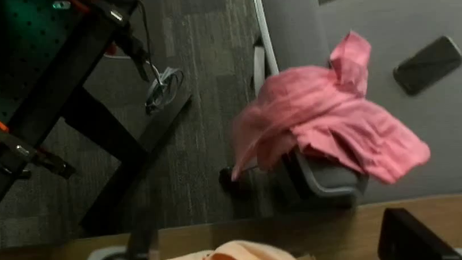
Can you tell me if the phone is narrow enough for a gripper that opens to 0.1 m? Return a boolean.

True

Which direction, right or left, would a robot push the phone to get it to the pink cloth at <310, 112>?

left

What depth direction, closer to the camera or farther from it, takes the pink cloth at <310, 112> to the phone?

farther

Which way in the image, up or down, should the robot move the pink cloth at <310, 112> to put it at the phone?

up

